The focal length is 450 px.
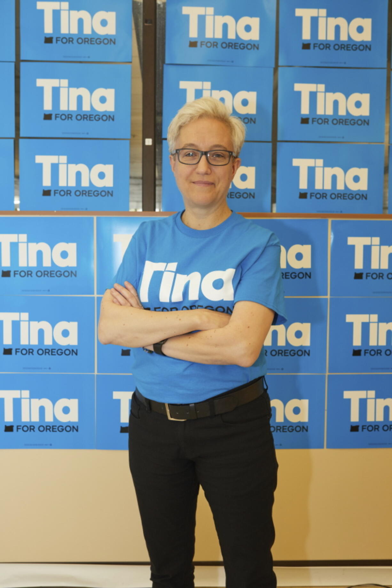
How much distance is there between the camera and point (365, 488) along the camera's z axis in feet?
7.13

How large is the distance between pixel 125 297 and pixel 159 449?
1.52 ft

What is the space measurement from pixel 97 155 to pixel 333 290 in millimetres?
1254

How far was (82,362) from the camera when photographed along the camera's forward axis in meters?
2.08

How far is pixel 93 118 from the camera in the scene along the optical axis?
2.01m

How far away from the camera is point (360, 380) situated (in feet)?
6.98

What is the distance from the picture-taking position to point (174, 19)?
198 centimetres

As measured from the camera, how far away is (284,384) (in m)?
2.12

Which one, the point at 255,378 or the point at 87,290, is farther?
the point at 87,290

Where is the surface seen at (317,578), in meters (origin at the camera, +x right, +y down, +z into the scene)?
(0.58, 1.36, 2.13)

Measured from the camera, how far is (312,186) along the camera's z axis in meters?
2.06

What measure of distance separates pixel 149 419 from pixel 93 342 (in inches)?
32.4

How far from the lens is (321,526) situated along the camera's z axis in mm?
2160

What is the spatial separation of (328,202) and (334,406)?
0.96m

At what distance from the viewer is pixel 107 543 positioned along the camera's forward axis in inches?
84.2

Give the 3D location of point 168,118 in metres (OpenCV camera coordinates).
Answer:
(-0.12, -0.79, 2.02)

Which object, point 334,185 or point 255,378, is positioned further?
point 334,185

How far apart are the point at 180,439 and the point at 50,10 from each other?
6.22 ft

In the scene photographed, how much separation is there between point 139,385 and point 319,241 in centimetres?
115

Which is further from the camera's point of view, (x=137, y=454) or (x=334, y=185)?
(x=334, y=185)

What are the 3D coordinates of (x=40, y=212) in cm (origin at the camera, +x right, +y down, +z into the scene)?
(-71, -37, 203)
